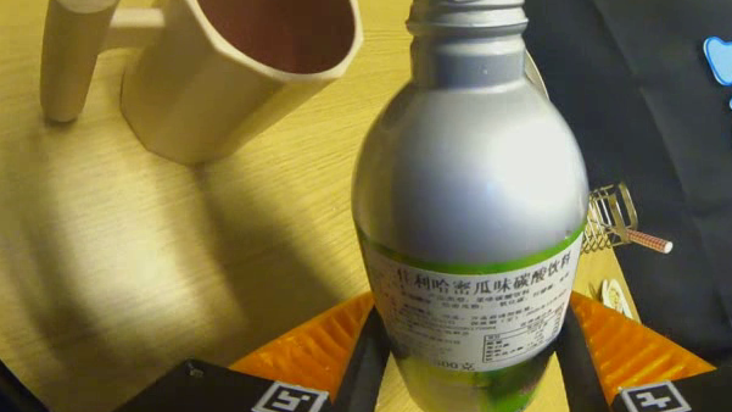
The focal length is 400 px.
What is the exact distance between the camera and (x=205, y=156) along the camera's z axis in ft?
0.702

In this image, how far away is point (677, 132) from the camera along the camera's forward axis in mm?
559

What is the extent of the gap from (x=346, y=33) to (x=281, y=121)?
0.126 meters

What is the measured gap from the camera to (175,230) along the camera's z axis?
209 millimetres

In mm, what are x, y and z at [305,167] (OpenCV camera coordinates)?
(-42, -29, 271)

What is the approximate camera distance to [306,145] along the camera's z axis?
0.277 metres

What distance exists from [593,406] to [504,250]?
5.7 centimetres

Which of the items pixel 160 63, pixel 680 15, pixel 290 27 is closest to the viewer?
pixel 160 63

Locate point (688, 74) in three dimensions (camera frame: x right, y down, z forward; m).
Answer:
(0.569, -0.255, 0.504)

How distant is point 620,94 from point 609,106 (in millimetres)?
35

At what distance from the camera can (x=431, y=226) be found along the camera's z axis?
0.269 ft

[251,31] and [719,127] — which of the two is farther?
[719,127]

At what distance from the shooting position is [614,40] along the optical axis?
22.11 inches

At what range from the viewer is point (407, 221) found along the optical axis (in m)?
0.085

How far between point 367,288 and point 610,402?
0.203 meters

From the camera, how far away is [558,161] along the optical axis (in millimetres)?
79

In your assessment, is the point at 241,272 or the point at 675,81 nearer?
the point at 241,272

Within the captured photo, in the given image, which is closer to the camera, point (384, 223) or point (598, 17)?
point (384, 223)

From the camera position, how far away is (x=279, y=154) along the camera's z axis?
0.264 m

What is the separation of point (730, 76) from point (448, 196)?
0.768m

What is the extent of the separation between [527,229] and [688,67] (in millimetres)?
734

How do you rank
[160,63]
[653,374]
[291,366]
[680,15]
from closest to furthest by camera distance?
[653,374] < [291,366] < [160,63] < [680,15]

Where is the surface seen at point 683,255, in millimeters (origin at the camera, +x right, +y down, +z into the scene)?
(637, 153, 635)
